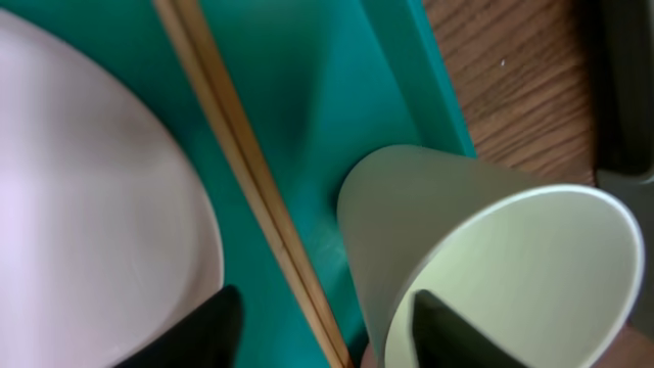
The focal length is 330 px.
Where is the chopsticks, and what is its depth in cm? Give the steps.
Pixel: (240, 154)
Opposite edges: (241, 189), (271, 175)
Size in pixels = √((271 − 241)² + (189 − 175)²) = 33 px
True size ≈ 1.4 cm
Depth = focal length × true size ÷ size in pixels = 330 × 1.4 ÷ 33 = 14.0 cm
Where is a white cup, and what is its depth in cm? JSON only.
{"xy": [481, 256], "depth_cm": 13.2}
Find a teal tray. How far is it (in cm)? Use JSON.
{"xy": [307, 92], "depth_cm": 13.8}
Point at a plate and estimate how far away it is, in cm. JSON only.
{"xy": [92, 203], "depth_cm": 13.5}
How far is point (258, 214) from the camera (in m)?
0.149
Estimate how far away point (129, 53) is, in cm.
12.0
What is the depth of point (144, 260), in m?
0.148
